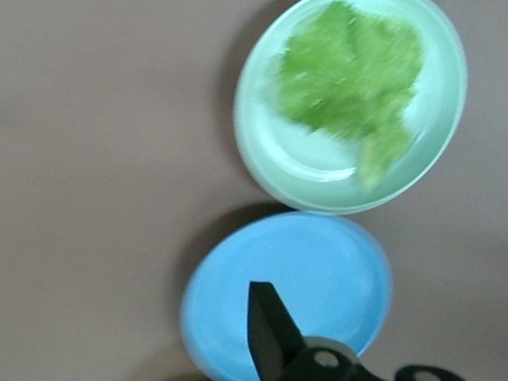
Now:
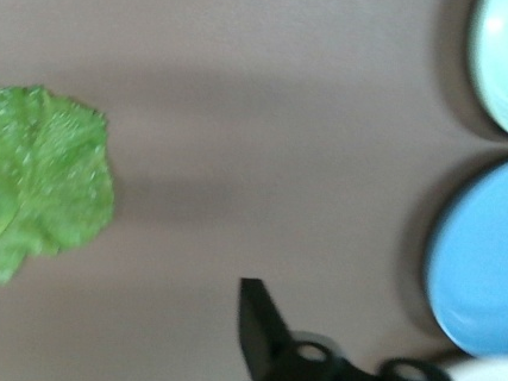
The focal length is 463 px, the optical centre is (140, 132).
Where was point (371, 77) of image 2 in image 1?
[148, 114]
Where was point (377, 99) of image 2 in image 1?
[154, 135]
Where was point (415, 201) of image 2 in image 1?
[189, 235]
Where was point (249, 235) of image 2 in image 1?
[22, 233]
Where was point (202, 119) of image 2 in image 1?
out of view
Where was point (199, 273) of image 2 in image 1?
out of view
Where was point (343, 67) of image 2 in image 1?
[120, 100]
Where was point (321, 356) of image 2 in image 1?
on the gripper
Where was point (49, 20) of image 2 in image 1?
out of view
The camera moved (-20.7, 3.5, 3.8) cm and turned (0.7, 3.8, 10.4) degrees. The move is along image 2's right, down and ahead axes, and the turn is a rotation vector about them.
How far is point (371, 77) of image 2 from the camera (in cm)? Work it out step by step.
Match in image 1: (148, 114)
Lens distortion: small
Without the rotation = (148, 114) rotated by (-0.7, -3.8, -10.4) degrees = (115, 121)
Shift in x = 115 - 371 = -256 px
Pixels from centre = 115 - 140 = -25 px
Depth = (focal length * move right - pixels from centre * move ahead) / shift = (463 * (-20.7) - (-25) * 3.8) / (-256) = (-9584.1 - (-95)) / (-256) = -9489.1 / (-256) = 37.1 cm
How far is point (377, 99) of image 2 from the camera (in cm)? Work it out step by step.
Match in image 1: (154, 135)
Lens distortion: small
Without the rotation = (154, 135) rotated by (-0.7, -3.8, -10.4) degrees = (124, 141)
Shift in x = 124 - 377 = -253 px
Pixels from centre = 124 - 140 = -16 px
Depth = (focal length * move right - pixels from centre * move ahead) / shift = (463 * (-20.7) - (-16) * 3.8) / (-253) = (-9584.1 - (-60.8)) / (-253) = -9523.3 / (-253) = 37.6 cm
